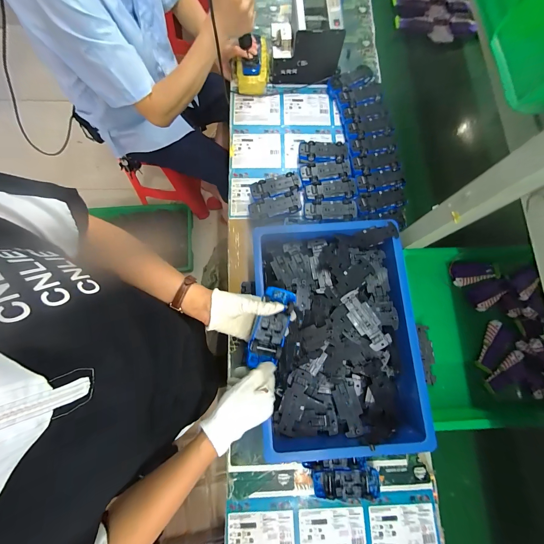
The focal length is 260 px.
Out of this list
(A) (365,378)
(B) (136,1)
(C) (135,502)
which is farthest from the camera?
(B) (136,1)

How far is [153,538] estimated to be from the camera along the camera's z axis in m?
0.332

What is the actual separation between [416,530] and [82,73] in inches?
49.24

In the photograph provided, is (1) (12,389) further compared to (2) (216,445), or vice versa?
(2) (216,445)

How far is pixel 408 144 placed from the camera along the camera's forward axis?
4.176 ft

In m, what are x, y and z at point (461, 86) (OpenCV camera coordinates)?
(0.764, -0.747, 1.035)

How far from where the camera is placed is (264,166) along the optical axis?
2.303 ft

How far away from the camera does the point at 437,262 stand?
0.633 meters

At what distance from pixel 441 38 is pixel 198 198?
1110 mm

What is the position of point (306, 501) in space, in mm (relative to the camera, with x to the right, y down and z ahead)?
(70, 473, 529)

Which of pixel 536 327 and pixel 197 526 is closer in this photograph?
pixel 536 327

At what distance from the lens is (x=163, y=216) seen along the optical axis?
1.389 metres

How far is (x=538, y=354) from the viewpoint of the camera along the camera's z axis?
0.573m

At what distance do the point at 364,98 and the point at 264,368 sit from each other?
0.746m

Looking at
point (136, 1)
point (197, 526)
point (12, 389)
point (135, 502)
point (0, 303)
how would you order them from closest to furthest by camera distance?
point (12, 389), point (0, 303), point (135, 502), point (136, 1), point (197, 526)

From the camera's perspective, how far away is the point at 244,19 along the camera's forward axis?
53.3cm

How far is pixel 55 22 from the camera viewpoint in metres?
0.509

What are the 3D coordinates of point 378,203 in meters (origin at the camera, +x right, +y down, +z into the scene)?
(0.263, -0.170, 0.636)

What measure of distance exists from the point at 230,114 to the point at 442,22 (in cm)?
75.1

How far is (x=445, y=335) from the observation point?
60.7 cm

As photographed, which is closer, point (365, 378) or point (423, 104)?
point (365, 378)

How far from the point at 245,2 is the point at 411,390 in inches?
33.92

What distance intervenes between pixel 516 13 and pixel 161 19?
870mm
